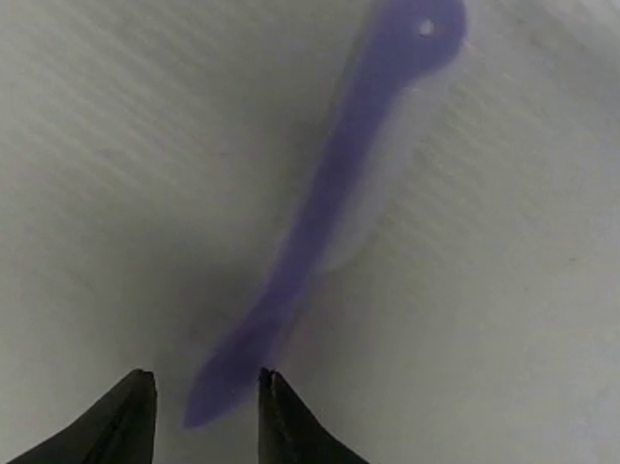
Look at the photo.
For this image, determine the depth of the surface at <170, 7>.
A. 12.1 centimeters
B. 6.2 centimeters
A.
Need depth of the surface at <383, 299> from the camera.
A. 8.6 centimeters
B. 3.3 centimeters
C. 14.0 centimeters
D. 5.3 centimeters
C.
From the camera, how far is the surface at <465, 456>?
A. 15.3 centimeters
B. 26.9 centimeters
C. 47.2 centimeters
A.
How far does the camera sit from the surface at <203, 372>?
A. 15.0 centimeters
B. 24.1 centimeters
A.
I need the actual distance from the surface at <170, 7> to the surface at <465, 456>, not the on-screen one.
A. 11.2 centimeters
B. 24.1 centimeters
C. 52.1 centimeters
A.
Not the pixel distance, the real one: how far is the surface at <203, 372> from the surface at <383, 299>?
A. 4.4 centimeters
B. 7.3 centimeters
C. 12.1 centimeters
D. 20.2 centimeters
A.
